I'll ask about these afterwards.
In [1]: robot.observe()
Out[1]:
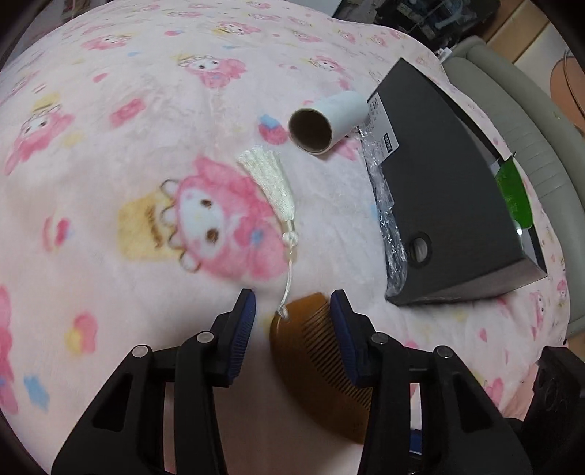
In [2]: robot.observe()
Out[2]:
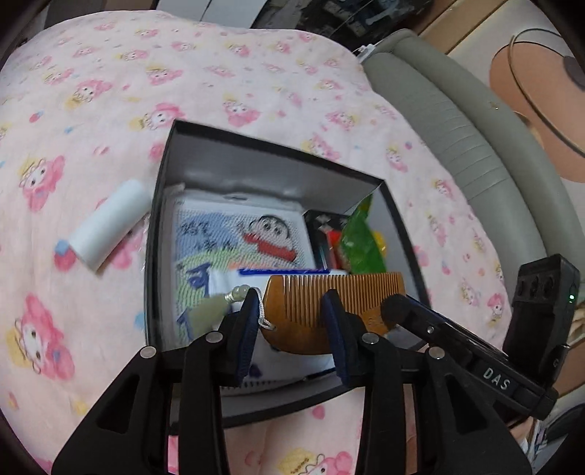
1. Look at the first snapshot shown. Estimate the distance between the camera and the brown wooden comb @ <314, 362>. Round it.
10 centimetres
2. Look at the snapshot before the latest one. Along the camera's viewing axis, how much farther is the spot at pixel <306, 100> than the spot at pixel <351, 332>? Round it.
12 centimetres
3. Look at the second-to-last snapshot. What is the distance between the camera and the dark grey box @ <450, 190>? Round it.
12 centimetres
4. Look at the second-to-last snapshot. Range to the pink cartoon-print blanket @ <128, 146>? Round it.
11 centimetres
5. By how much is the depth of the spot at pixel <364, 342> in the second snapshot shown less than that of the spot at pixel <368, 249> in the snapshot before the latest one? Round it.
8 centimetres
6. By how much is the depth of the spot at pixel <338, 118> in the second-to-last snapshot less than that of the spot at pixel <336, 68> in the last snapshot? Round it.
56 centimetres
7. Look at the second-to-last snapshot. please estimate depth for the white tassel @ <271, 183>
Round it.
15 centimetres
